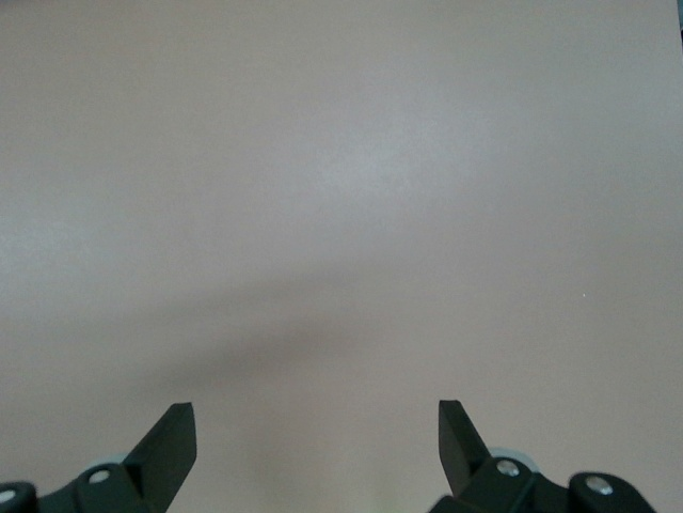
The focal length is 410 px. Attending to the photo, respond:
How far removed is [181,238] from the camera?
2.075 feet

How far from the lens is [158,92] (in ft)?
2.005

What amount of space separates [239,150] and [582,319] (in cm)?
59.7

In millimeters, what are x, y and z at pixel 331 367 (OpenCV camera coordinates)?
(-20, 172, 655)

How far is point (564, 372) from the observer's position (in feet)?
2.164

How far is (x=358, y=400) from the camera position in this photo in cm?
66.1

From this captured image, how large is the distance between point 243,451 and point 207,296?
0.853 feet

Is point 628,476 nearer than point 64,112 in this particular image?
No

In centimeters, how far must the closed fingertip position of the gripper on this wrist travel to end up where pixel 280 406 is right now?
53.5

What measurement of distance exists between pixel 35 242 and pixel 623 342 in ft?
3.072

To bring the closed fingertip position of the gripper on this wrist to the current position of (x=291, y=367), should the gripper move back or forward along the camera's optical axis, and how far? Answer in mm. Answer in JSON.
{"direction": "forward", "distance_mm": 490}

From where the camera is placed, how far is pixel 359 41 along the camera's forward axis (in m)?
0.608

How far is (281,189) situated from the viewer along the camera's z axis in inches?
24.77

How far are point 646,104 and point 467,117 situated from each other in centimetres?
27.3

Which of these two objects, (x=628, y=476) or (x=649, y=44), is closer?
(x=649, y=44)

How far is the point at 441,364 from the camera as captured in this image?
25.85 inches

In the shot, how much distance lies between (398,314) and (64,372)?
536 millimetres

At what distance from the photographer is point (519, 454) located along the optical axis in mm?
646

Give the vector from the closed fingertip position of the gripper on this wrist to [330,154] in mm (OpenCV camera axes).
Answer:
(-10, -217, 462)

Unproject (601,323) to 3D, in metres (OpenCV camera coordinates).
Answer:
(0.410, 0.104, 0.653)

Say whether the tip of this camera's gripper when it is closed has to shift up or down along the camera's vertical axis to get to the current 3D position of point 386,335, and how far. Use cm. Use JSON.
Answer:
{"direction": "down", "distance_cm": 6.1}

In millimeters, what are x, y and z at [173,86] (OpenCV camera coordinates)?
(-254, -256, 611)

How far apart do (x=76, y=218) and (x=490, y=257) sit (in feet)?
2.097

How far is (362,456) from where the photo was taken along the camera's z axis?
67.0 cm
